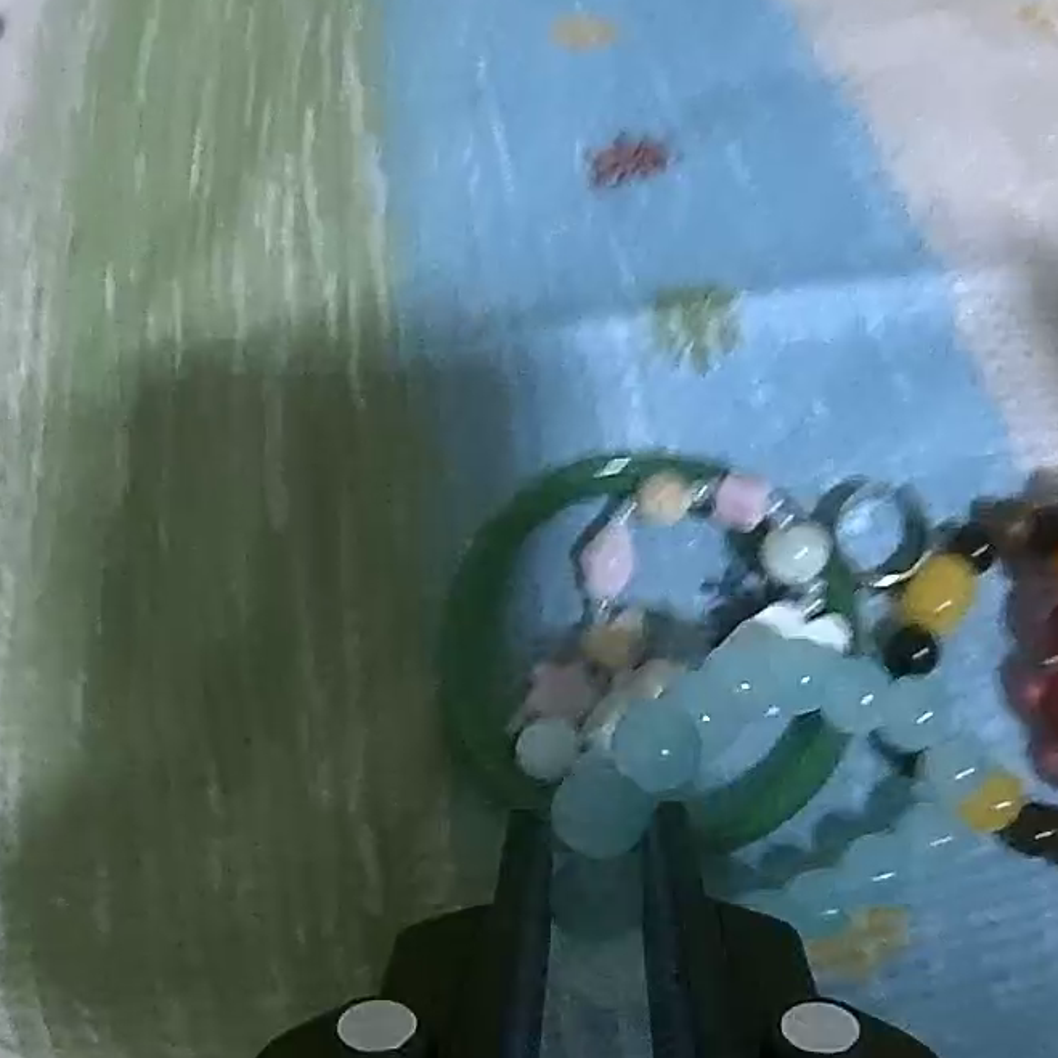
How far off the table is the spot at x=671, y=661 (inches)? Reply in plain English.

Relative to the table, the height of the spot at x=671, y=661 is 0.0 in.

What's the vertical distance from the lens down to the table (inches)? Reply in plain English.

The lens's height over the table is 6.2 in.

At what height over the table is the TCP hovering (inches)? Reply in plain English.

The fingertips are 0.9 in off the table.

